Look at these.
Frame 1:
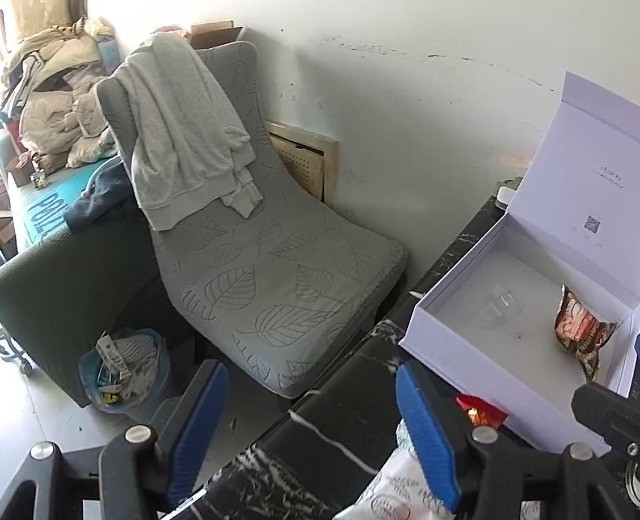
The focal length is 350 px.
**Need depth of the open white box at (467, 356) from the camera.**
26.4 centimetres

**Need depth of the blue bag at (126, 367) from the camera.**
78.4 centimetres

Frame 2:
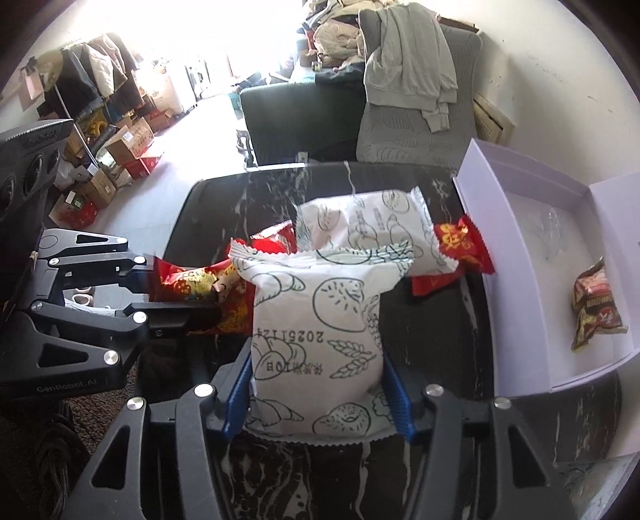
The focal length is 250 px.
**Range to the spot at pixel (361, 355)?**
8.4 centimetres

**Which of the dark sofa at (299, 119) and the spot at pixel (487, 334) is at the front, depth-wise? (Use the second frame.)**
the spot at pixel (487, 334)

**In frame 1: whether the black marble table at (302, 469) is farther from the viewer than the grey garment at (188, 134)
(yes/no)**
no

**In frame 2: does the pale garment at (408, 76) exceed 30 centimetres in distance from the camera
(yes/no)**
yes

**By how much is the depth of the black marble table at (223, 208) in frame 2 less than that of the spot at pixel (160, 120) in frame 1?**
41.6 centimetres

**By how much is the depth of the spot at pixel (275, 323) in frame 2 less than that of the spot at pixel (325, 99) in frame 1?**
75.3 centimetres

